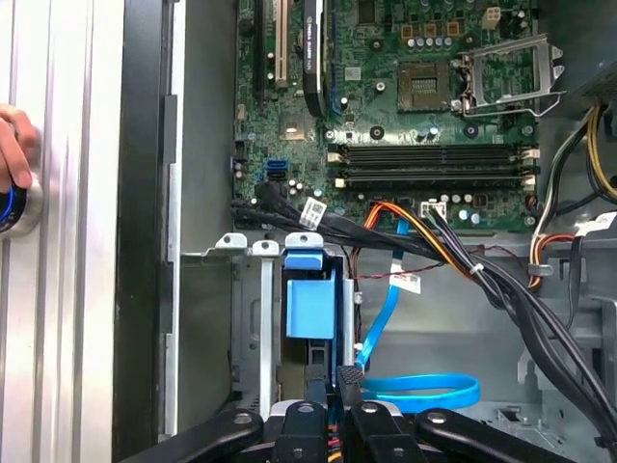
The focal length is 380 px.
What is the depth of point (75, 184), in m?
0.363
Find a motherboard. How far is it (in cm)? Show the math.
Pixel: (371, 100)
Opposite edges: (236, 112), (535, 117)
Span in the image = sqrt((535 - 236)^2 + (117 - 112)^2) = 299 px
Actual span ≈ 24.1 cm
Distance = focal length * actual span / span in the image = 380 * 24.1 / 299 = 30.6 cm
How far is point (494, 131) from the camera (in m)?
0.303
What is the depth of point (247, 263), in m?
0.335
